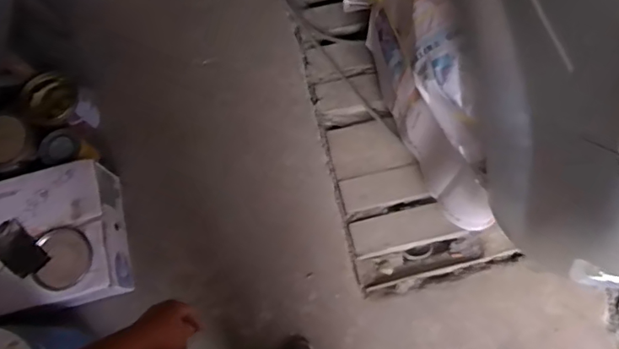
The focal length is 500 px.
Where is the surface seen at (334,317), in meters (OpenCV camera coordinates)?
(0.068, 0.382, 1.336)

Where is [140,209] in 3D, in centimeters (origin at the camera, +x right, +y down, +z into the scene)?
(-47.2, 9.9, 141.4)

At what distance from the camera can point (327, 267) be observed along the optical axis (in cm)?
136.6

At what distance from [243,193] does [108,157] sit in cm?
38.5

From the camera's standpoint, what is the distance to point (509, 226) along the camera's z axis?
936mm

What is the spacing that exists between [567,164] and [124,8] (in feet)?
4.086

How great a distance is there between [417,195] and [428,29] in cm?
58.4

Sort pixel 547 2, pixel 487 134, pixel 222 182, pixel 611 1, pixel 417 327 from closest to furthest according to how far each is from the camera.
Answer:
pixel 611 1, pixel 547 2, pixel 487 134, pixel 417 327, pixel 222 182

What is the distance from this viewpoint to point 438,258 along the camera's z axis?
138.2cm

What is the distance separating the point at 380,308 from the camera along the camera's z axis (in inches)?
52.55

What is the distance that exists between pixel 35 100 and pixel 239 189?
0.602m

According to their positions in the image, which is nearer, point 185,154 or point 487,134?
point 487,134

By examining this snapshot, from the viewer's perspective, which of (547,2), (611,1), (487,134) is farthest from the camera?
(487,134)

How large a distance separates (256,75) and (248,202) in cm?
38.9

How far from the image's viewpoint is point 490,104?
0.846 meters

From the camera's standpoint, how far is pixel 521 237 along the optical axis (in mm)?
930

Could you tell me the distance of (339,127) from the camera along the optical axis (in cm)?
148.9

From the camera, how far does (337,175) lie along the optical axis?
1.436 meters

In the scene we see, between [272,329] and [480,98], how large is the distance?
82.3 centimetres

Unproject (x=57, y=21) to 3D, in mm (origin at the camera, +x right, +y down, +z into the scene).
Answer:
(-679, -413, 1364)

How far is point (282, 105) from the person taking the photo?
1.504m

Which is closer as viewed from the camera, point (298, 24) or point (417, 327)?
point (417, 327)

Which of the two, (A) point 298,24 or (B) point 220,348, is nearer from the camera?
(B) point 220,348
